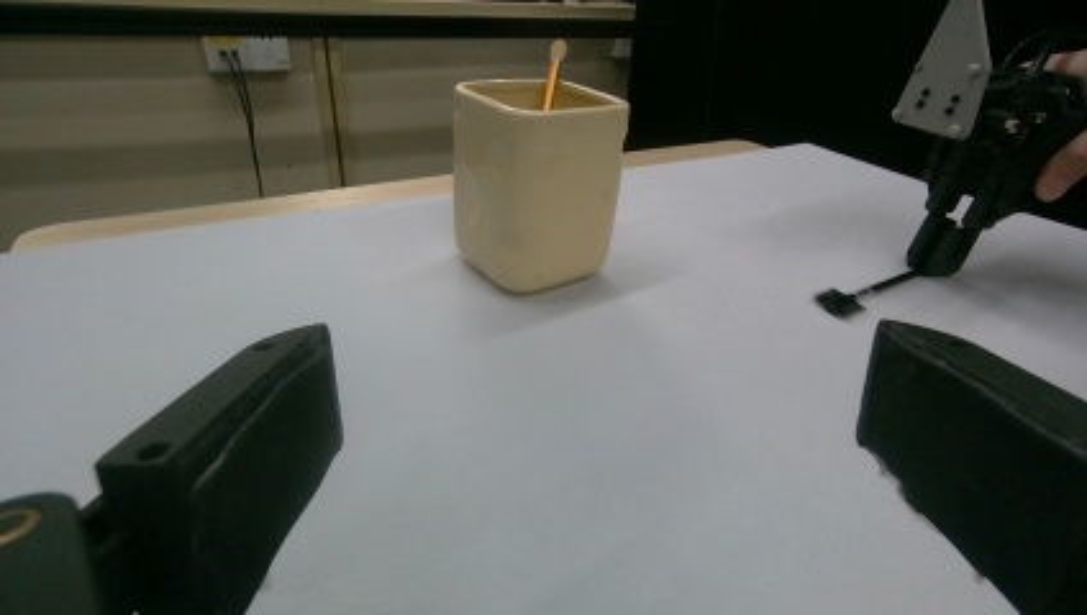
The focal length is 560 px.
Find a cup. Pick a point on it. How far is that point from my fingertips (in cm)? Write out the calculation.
Where the fingertips would meet: pixel (591, 344), depth ≈ 11.4 cm
Cup: pixel (539, 180), depth ≈ 29.4 cm
Ahead = object depth − fingertip depth = 29.4 − 11.4 = 18.0 cm
Right of the fingertips ≈ -1.2 cm
Down from the fingertips ≈ -7.4 cm
Straight-line distance = √(ahead² + right² + down²) = √(18.0² + (-1.2)² + (-7.4)²) = 19.5 cm
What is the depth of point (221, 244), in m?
0.368
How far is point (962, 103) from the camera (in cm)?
33.0
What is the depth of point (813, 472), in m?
0.233
